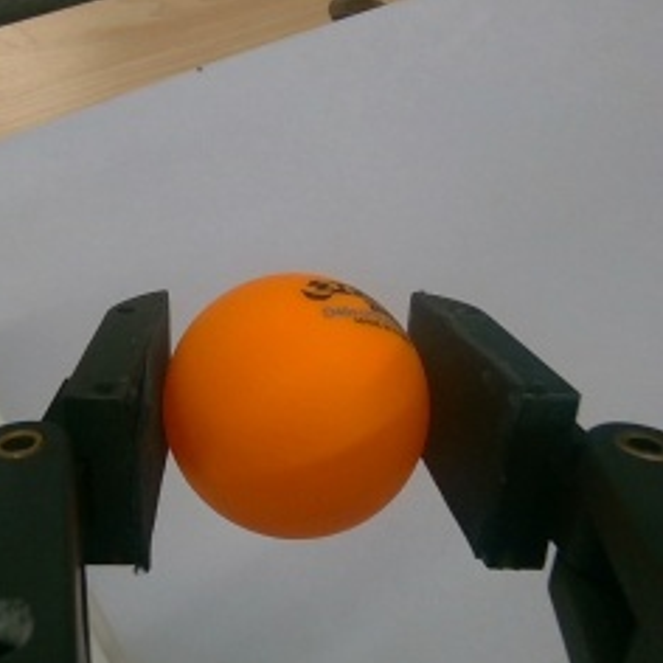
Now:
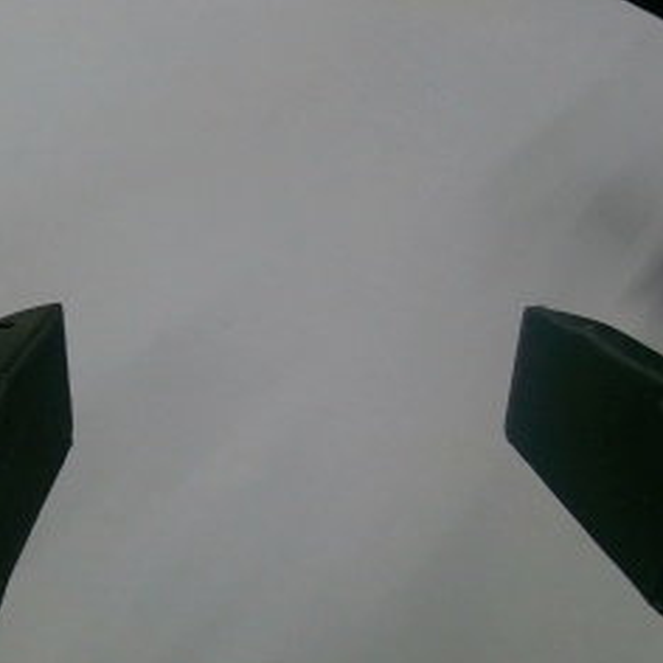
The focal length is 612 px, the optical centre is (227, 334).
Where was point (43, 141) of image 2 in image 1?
[353, 227]
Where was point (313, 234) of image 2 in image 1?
[586, 358]
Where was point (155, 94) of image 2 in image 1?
[449, 193]
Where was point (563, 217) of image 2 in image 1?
out of view
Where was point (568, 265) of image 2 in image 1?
out of view
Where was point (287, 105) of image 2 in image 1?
[566, 221]
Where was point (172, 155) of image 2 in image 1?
[463, 259]
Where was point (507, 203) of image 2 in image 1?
out of view
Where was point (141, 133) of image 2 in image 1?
[436, 232]
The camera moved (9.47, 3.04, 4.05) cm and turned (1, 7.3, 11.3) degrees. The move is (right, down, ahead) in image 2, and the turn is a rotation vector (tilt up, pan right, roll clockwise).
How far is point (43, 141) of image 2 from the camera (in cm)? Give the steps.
In image 1: (353, 227)
Lens distortion: small
Without the rotation = (353, 227) rotated by (-1, -7.3, -11.3) degrees = (252, 225)
Shift in x = 252 − 43 = 209 px
Pixels from centre = 252 − 227 = 25 px
Depth = (focal length × move right − pixels from centre × move ahead) / shift = (612 × 9.47 − 25 × 4.05) / 209 = (5795.64 − 101.25) / 209 = 5694.39 / 209 = 27.2 cm
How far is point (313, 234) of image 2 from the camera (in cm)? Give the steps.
In image 1: (586, 358)
Lens distortion: small
Without the rotation = (586, 358) rotated by (-1, -7.3, -11.3) degrees = (487, 308)
Shift in x = 487 − 313 = 174 px
Pixels from centre = 487 − 227 = 260 px
Depth = (focal length × move right − pixels from centre × move ahead) / shift = (612 × 9.47 − 260 × 4.05) / 174 = (5795.64 − 1053) / 174 = 4742.64 / 174 = 27.3 cm
